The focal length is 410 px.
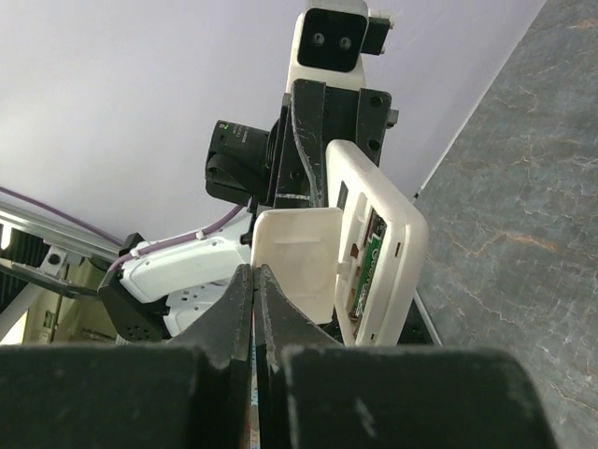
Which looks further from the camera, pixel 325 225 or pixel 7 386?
pixel 325 225

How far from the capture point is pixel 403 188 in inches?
30.78

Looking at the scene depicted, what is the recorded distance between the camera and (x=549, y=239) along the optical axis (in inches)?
16.61

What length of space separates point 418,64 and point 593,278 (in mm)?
441

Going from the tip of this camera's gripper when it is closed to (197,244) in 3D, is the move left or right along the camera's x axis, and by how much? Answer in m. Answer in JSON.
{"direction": "left", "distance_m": 0.094}

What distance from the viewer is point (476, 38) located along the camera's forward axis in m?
0.665

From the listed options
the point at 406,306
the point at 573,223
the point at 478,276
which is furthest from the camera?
the point at 478,276

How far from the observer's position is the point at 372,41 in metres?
0.278

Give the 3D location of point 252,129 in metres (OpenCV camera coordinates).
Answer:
(-0.041, -0.084, 0.354)

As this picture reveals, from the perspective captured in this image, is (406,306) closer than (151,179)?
Yes

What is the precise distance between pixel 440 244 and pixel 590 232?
0.700ft

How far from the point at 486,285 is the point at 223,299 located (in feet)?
1.440

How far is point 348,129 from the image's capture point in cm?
26.8

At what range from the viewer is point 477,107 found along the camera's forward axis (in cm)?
63.0

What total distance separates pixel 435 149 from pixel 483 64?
151 mm

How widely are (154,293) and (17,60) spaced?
501 millimetres

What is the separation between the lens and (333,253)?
15.2 centimetres

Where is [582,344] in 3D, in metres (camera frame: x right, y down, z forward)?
(0.231, 0.099, 0.353)

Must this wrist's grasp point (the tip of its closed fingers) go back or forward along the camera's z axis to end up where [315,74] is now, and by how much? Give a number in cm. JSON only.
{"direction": "forward", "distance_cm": 13.7}

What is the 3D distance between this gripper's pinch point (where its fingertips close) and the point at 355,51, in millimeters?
191

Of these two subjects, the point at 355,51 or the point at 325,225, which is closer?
the point at 325,225

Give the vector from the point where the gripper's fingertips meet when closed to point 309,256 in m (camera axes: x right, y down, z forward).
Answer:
(0.020, -0.005, 0.002)

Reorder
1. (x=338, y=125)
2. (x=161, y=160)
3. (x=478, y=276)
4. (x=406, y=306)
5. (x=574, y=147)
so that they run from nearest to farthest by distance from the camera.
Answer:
(x=406, y=306) → (x=338, y=125) → (x=574, y=147) → (x=478, y=276) → (x=161, y=160)

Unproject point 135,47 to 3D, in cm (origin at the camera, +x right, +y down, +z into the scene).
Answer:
(-27.0, -29.2, 64.0)

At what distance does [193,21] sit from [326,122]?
0.480 metres

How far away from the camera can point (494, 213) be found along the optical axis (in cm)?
50.8

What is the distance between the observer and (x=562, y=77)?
49.1 centimetres
